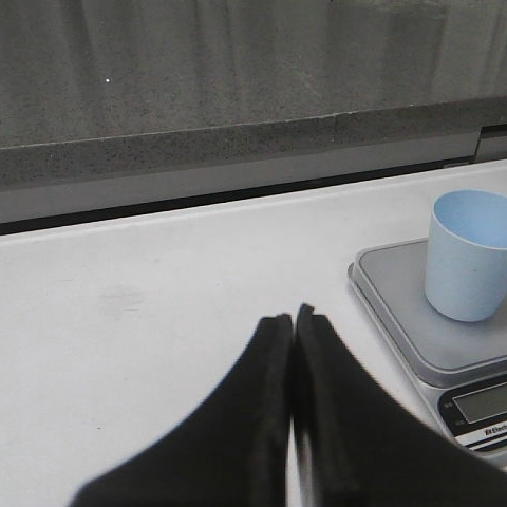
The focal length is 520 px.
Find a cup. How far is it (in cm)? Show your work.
Position in the image: (485, 235)
Endpoints: (440, 312), (499, 194)
Apparent size = sqrt((499 - 440)**2 + (312 - 194)**2) = 132 px
True size ~ 10.3 cm
Depth = focal length * true size / apparent size = 520 * 10.3 / 132 = 40.6 cm
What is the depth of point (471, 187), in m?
0.643
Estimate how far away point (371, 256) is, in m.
0.472
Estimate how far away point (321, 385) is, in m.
0.084
